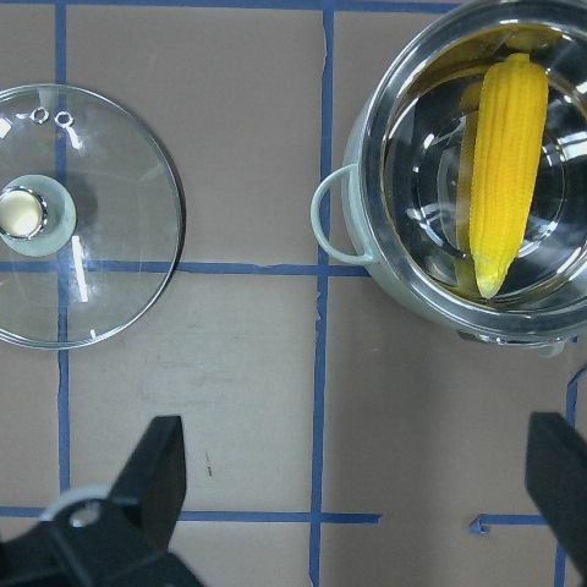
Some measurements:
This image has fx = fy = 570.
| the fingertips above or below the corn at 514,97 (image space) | below |
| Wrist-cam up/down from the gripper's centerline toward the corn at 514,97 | up |
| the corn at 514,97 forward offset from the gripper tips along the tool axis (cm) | 30.2 |
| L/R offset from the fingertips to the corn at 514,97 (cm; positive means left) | -13.2 |
